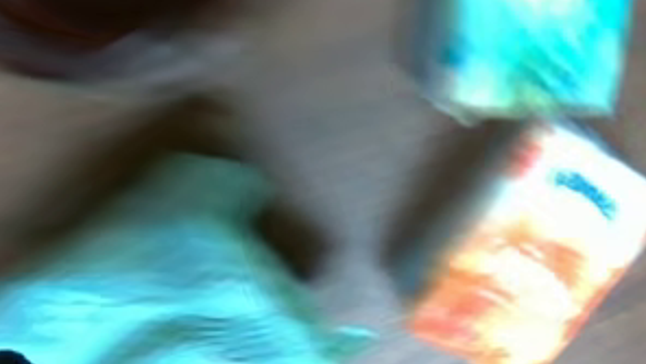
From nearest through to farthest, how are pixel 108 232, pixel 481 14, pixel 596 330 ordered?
pixel 481 14 < pixel 108 232 < pixel 596 330

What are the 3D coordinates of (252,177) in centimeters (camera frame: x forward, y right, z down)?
(19.0, -1.8, -0.1)

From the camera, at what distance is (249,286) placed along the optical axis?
0.182m

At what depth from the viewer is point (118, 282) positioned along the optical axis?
0.632 ft

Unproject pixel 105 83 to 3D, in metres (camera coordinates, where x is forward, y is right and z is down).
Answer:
(0.194, -0.058, -0.027)

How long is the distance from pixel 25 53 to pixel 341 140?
0.087 metres

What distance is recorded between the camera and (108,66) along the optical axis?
19.2 cm

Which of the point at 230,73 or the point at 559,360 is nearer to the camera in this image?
the point at 230,73

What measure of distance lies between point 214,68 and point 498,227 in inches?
3.51

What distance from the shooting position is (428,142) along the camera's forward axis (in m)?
0.210

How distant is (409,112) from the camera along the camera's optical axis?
8.08 inches

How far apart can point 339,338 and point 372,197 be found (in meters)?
0.043

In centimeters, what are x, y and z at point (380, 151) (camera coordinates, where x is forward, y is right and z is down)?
(21.0, 1.8, -0.9)

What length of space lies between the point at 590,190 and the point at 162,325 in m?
0.122

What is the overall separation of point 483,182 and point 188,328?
96 mm

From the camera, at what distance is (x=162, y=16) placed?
0.616ft

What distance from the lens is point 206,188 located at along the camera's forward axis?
0.597 ft

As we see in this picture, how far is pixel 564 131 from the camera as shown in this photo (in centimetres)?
18.4

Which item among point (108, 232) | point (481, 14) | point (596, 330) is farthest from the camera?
point (596, 330)

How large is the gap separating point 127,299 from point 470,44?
0.365 feet

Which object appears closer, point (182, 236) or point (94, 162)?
point (182, 236)

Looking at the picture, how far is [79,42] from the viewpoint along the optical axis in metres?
0.189

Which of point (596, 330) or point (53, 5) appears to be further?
point (596, 330)
